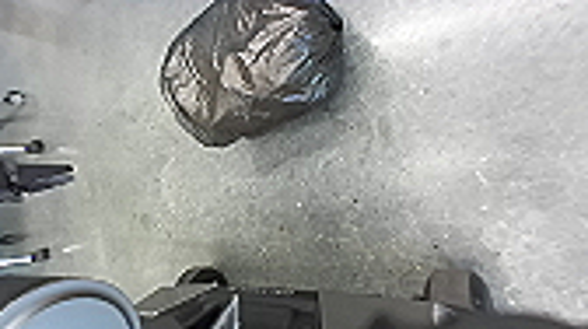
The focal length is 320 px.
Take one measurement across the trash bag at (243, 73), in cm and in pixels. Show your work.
Physical size ≈ 32.6 cm
Edge pixels: (162, 73), (341, 73)
Size in pixels = 341 - 162 = 179 px
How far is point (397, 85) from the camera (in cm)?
57.6
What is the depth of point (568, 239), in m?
0.447
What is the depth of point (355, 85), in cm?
61.9
